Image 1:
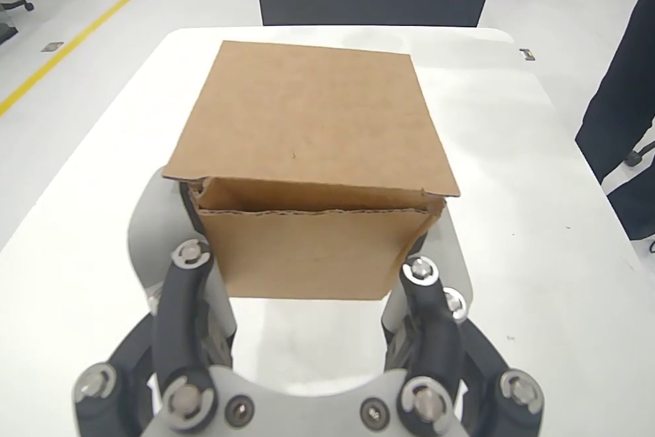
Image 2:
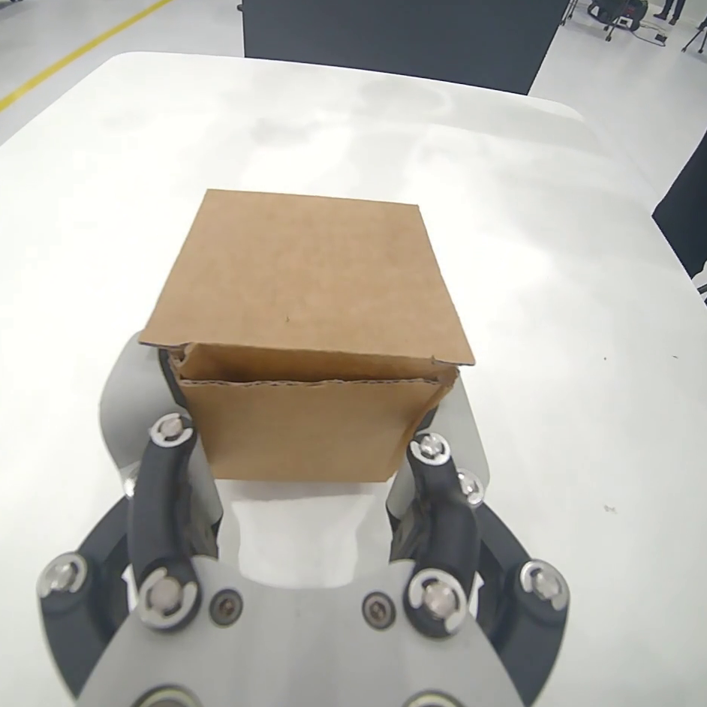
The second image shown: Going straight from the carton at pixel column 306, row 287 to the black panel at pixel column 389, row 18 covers 105.5 cm.
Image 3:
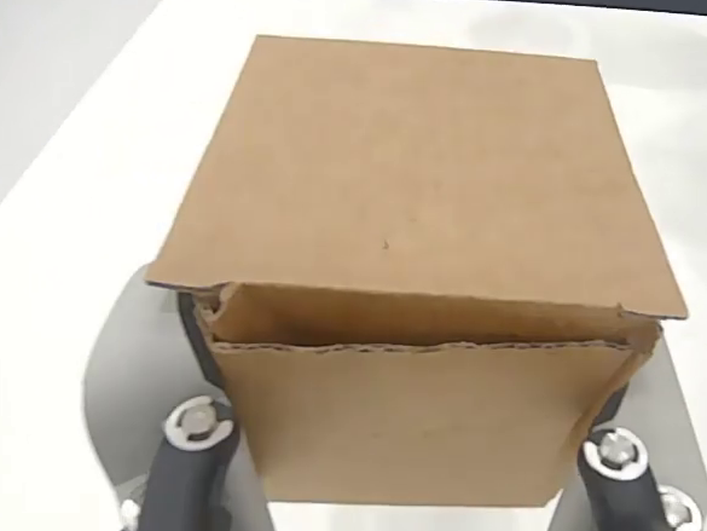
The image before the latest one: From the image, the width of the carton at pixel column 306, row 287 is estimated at 8.0 cm.
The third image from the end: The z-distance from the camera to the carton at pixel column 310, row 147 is 9.4 cm.
